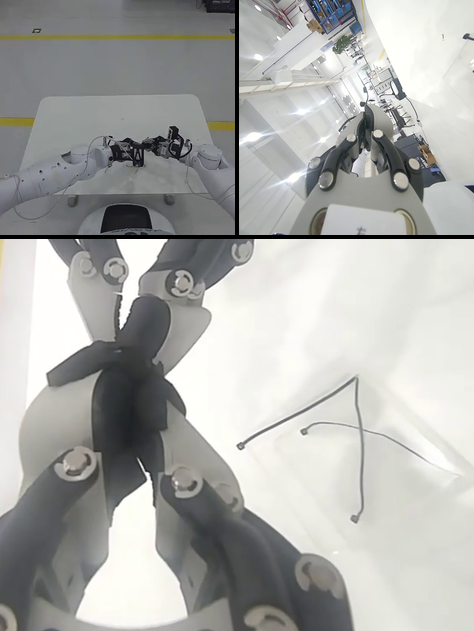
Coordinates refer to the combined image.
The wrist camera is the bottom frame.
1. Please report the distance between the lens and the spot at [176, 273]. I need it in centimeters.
13.4 cm
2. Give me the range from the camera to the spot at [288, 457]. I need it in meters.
0.322 m
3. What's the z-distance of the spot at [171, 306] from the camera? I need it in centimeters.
13.8 cm
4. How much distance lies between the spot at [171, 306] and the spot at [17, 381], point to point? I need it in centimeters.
197.4 cm
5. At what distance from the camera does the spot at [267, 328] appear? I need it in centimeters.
33.2 cm
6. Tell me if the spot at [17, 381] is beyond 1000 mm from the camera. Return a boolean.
true
